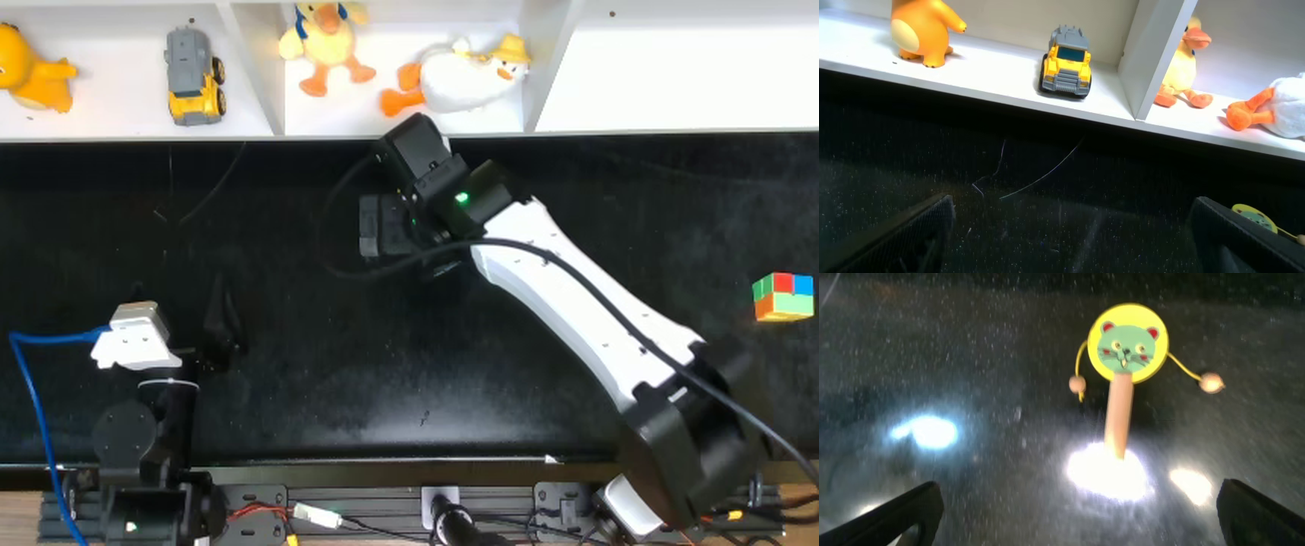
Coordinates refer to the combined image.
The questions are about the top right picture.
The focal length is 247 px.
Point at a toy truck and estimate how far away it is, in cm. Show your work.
Position in the image: (1066, 61)
Edges: (1063, 92), (1074, 26)
Apparent size = √((1074 - 1063)² + (92 - 26)²) = 67 px
Real size ≈ 8.3 cm
Distance from the camera = focal length × real size / apparent size = 247 × 8.3 / 67 = 30.6 cm
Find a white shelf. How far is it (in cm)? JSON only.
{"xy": [994, 76], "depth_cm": 33.1}
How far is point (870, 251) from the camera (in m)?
0.062
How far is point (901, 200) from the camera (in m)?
0.260
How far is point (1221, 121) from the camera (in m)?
0.337
